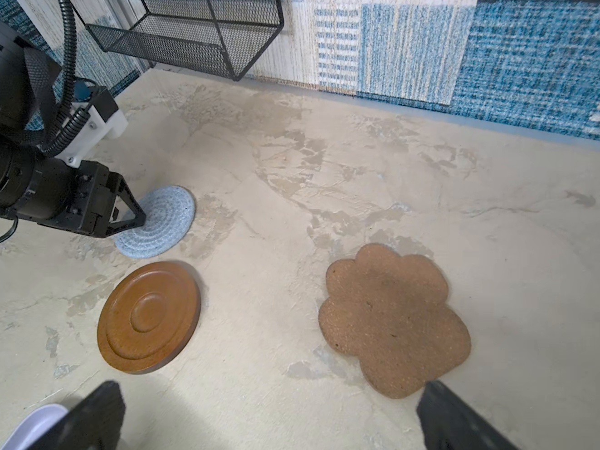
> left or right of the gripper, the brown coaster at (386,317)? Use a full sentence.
To reach the brown coaster at (386,317), the hand has to go right.
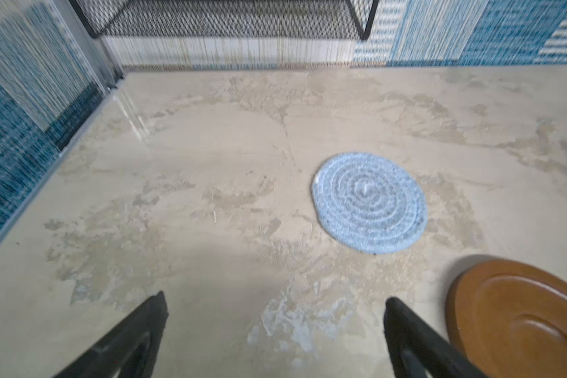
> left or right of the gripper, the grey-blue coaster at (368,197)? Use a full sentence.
To reach the grey-blue coaster at (368,197), the hand has to go right.
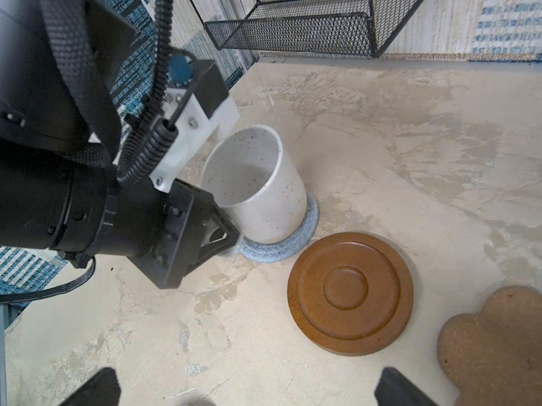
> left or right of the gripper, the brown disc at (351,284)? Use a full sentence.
To reach the brown disc at (351,284), the hand has to go right.
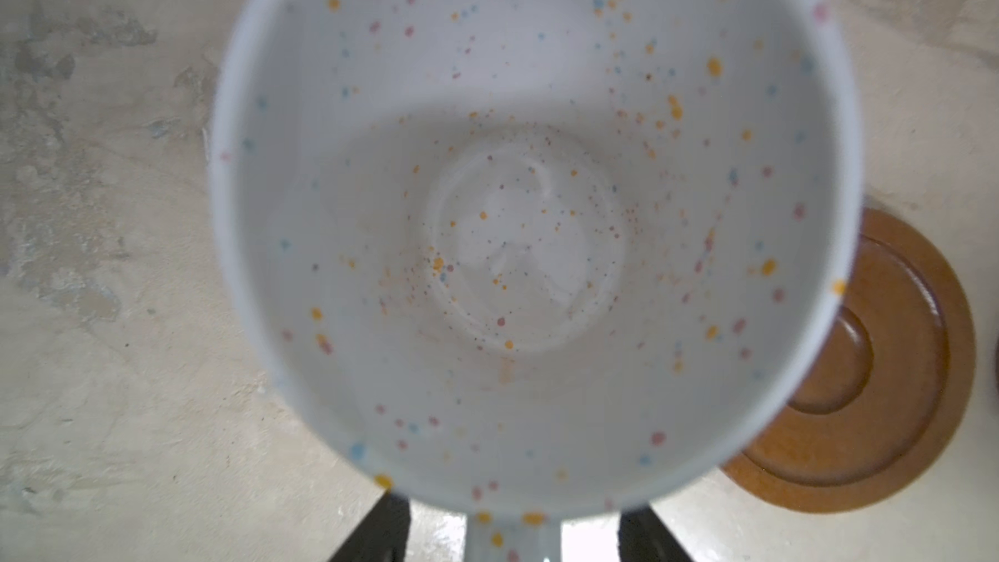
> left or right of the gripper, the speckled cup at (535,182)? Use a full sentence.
To reach the speckled cup at (535,182), the hand has to go right.
